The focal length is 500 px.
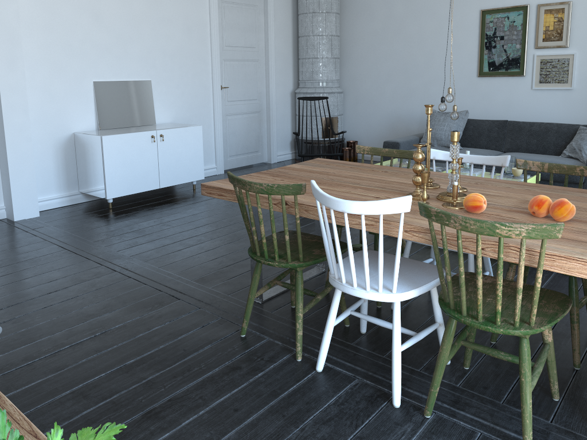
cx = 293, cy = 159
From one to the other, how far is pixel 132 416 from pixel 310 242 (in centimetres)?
108

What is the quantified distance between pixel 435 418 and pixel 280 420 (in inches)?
22.7

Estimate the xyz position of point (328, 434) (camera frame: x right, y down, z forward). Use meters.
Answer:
(0.12, 0.98, 1.81)

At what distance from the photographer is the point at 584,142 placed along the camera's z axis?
198 inches

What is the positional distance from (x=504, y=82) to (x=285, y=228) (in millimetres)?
4881

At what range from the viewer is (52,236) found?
4114 millimetres

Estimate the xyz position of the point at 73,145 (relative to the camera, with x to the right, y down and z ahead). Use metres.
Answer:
(-2.23, -0.15, 5.12)

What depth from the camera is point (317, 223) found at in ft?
10.8

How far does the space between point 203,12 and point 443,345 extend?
529cm

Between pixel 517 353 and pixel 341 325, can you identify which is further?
pixel 341 325

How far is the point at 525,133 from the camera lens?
567 centimetres

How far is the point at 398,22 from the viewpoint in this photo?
6.94m

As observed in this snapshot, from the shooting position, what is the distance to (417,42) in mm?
6802

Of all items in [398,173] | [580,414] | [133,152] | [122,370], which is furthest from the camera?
[133,152]

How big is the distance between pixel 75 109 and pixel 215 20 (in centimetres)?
213

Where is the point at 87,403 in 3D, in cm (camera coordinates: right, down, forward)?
(-82, 97, 201)

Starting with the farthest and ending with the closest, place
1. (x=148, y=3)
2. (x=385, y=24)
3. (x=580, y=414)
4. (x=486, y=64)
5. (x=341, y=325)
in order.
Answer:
1. (x=385, y=24)
2. (x=486, y=64)
3. (x=148, y=3)
4. (x=341, y=325)
5. (x=580, y=414)

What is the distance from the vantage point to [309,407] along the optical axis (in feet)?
6.41

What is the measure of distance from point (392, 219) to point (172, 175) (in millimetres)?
3855

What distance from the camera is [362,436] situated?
1.79 m

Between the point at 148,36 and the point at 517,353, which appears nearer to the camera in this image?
the point at 517,353

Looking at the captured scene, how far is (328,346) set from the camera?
218cm

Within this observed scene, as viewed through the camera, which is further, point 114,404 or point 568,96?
point 568,96
